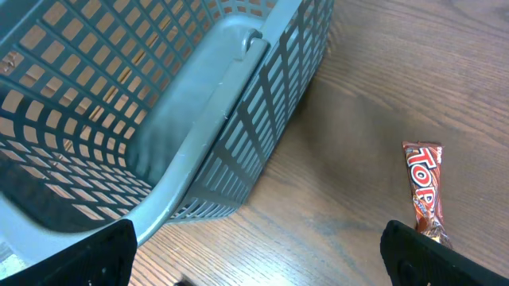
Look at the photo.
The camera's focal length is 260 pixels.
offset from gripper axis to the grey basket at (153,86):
17.9cm to the left, 3.4cm down
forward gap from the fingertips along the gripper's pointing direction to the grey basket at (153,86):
37.0cm
